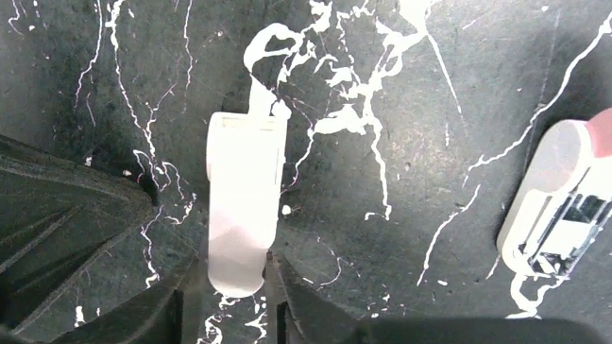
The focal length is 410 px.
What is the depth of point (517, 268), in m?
0.17
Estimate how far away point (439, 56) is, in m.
0.14
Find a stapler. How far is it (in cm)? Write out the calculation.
Location: (587, 180)
Endpoints: (541, 139), (610, 215)
Apparent span = sqrt((610 - 541)^2 + (215 - 139)^2) = 103 px
Real span ≈ 3.4 cm
Depth = focal length * real span / apparent span = 410 * 3.4 / 103 = 13.5 cm
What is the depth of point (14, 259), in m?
0.13
